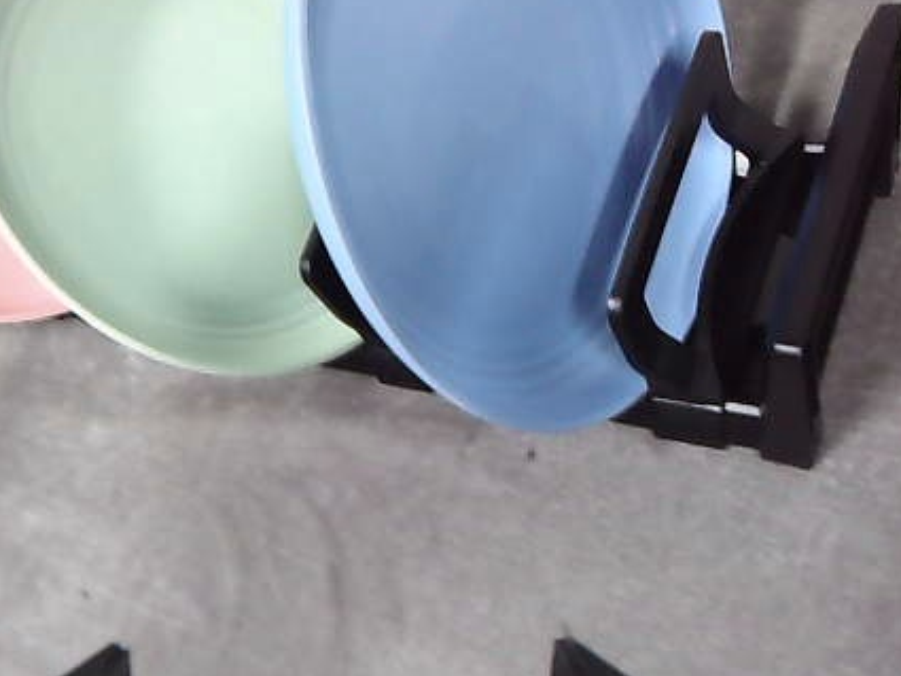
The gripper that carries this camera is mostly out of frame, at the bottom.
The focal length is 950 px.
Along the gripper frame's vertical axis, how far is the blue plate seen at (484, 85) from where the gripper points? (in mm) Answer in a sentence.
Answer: It's 68 millimetres up in the gripper's frame.
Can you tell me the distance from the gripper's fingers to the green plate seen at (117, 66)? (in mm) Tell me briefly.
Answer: 312 millimetres in a straight line.
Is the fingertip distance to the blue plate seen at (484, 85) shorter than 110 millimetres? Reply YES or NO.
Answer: NO
